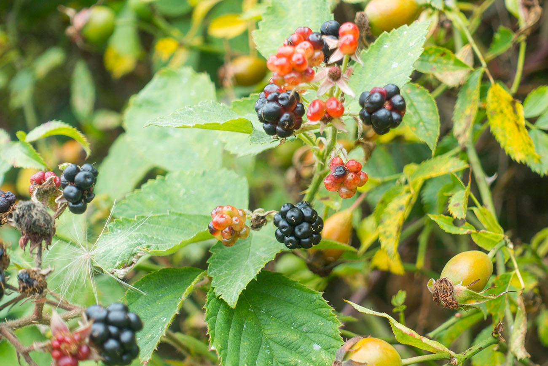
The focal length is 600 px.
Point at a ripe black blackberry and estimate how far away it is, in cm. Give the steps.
Location: (279, 111)
Edge pixels: (265, 87), (292, 134)
Apparent size = sqrt((292 - 265)**2 + (134 - 87)**2) = 54 px
Actual size ~ 1.4 cm
Distance = focal length * actual size / apparent size = 600 * 1.4 / 54 = 15.6 cm
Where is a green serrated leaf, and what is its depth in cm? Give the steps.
Location: (186, 193)
Edge pixels: (115, 208), (247, 185)
Apparent size = sqrt((247 - 115)**2 + (208 - 185)**2) = 134 px
Actual size ~ 4.7 cm
Distance = focal length * actual size / apparent size = 600 * 4.7 / 134 = 21.0 cm
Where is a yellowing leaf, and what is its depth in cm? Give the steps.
Location: (509, 125)
Edge pixels: (491, 85), (526, 161)
Apparent size = sqrt((526 - 491)**2 + (161 - 85)**2) = 84 px
Actual size ~ 2.8 cm
Distance = focal length * actual size / apparent size = 600 * 2.8 / 84 = 20.0 cm
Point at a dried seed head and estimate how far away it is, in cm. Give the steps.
Location: (34, 224)
Edge pixels: (25, 201), (47, 248)
Apparent size = sqrt((47 - 25)**2 + (248 - 201)**2) = 52 px
Actual size ~ 1.4 cm
Distance = focal length * actual size / apparent size = 600 * 1.4 / 52 = 16.2 cm
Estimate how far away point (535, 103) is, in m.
0.213
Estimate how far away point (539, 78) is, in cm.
28.2
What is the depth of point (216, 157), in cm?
23.9
